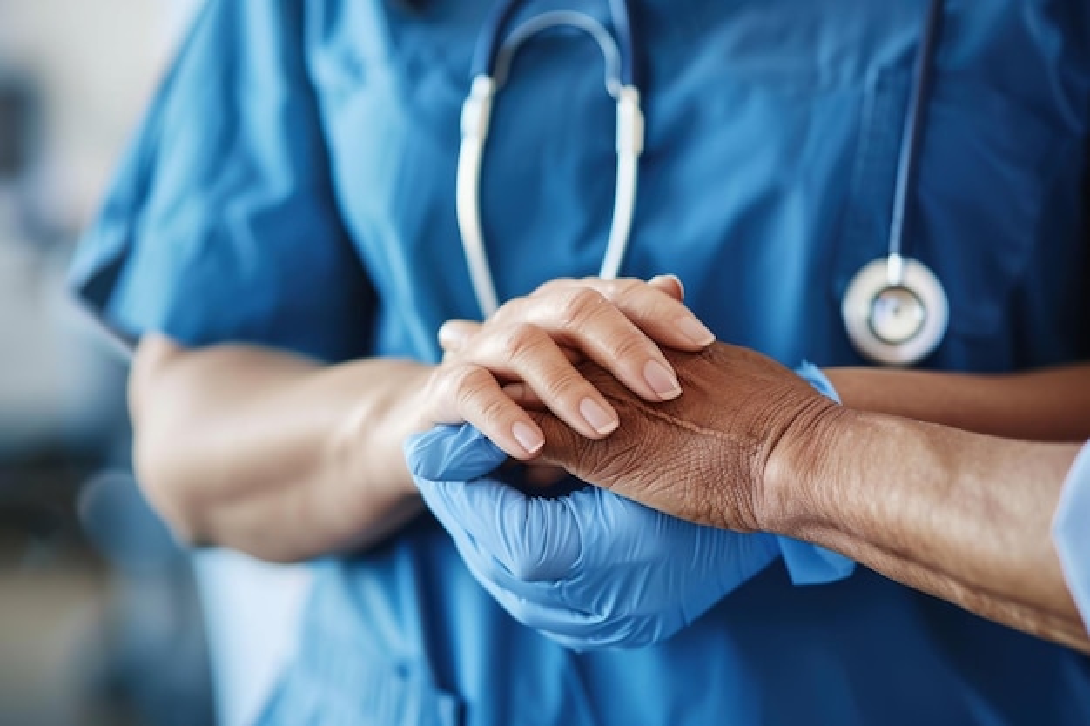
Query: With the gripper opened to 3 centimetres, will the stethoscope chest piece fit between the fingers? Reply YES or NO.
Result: NO
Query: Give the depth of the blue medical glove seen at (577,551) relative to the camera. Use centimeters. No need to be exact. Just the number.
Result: 71
